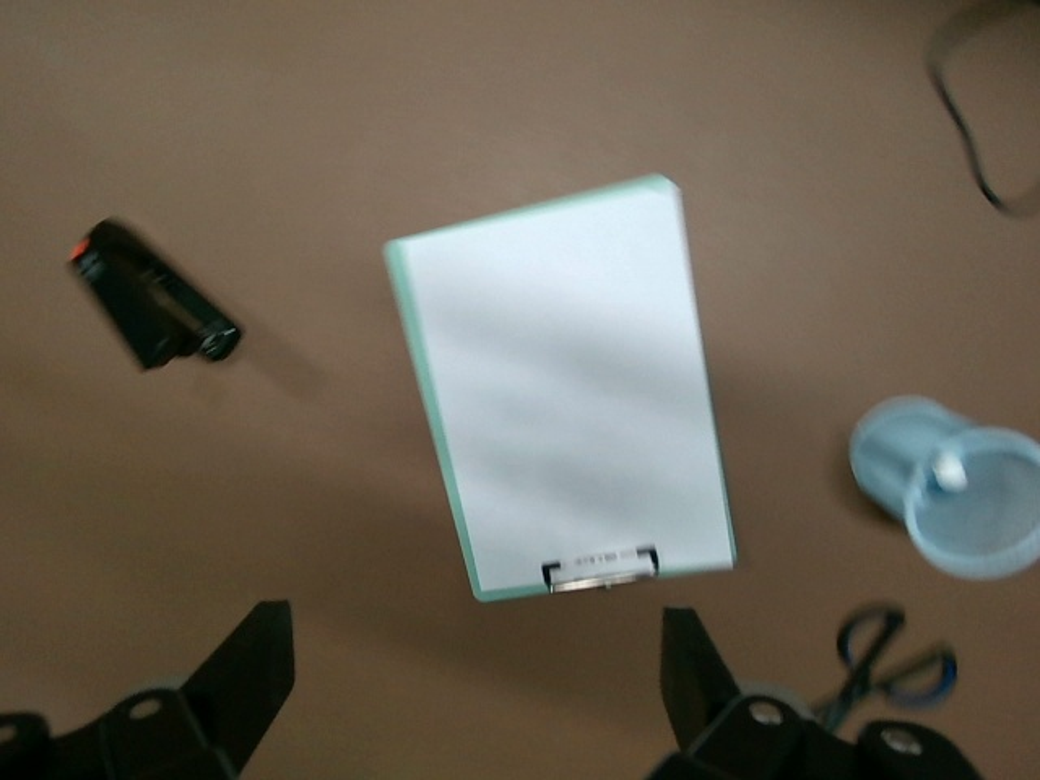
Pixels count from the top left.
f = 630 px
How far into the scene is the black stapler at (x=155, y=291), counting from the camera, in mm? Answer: Approximately 479 mm
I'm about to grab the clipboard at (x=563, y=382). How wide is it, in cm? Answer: Approximately 22.2 cm
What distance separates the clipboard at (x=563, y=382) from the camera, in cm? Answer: Approximately 49.4 cm
